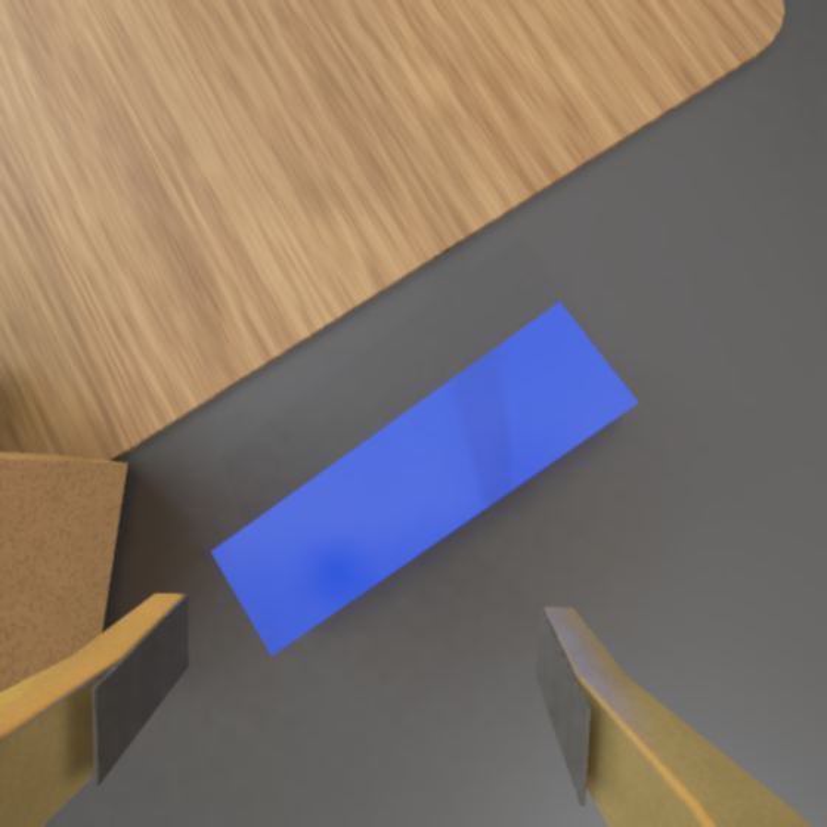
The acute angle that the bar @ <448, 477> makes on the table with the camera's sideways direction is 35 degrees.
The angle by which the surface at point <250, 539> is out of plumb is 90 degrees.
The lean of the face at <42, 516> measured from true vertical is 0 degrees.
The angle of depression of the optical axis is 78 degrees.
